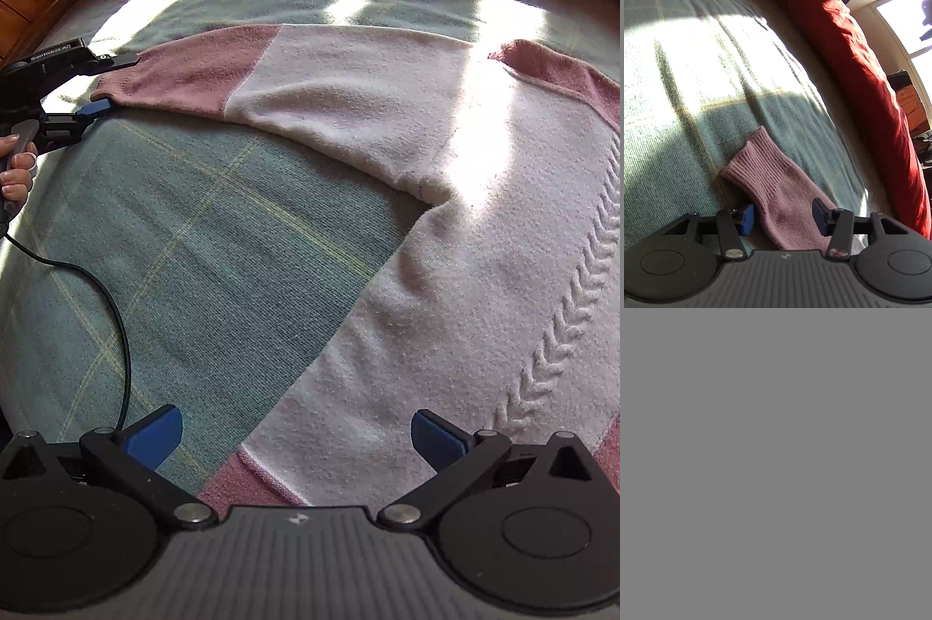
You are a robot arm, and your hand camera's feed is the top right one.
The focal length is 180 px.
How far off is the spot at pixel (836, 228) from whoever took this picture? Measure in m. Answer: ~0.081 m.
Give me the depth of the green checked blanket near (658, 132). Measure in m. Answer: ~0.106 m.
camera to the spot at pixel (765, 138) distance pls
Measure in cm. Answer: ~17.5 cm.
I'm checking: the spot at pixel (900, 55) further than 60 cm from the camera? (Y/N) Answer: Y.
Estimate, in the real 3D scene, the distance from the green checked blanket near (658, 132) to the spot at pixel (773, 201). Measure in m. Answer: ~0.116 m.
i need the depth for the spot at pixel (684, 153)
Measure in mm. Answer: ~118 mm.
